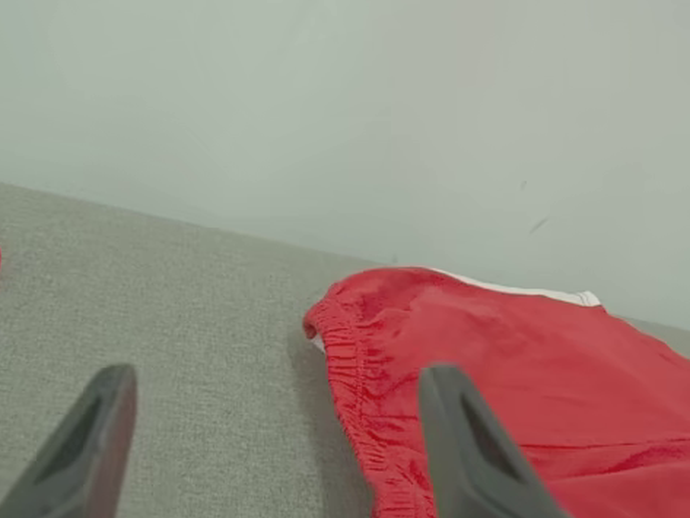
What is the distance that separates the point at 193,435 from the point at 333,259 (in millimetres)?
208

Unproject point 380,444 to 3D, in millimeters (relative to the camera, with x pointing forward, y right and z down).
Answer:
(270, 13, 71)

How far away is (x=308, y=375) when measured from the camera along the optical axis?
0.33 meters

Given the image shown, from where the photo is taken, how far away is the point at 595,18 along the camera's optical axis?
58.9 centimetres

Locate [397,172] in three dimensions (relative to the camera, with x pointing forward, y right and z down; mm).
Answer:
(626, 43, -73)

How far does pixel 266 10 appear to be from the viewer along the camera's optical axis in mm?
546

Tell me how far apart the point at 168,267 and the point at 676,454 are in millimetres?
274

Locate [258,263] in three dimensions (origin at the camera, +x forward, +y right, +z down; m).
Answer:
(0.425, -0.053, 0.003)

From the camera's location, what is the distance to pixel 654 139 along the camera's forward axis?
2.123ft

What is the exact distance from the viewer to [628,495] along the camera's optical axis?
301 millimetres

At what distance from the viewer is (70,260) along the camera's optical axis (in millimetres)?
360

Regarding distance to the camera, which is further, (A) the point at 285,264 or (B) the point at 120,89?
(B) the point at 120,89

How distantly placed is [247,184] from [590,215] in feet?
1.02

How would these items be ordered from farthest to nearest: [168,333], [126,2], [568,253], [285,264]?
1. [568,253]
2. [126,2]
3. [285,264]
4. [168,333]

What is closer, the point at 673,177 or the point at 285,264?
the point at 285,264

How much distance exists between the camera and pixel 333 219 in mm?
638

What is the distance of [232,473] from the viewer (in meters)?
0.27

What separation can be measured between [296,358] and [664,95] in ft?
1.46

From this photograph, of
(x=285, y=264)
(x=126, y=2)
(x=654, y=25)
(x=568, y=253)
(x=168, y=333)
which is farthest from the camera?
(x=568, y=253)

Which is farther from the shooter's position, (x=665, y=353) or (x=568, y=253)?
(x=568, y=253)

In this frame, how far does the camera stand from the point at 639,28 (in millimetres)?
598

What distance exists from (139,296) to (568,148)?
429 mm

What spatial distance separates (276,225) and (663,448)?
1.214 ft
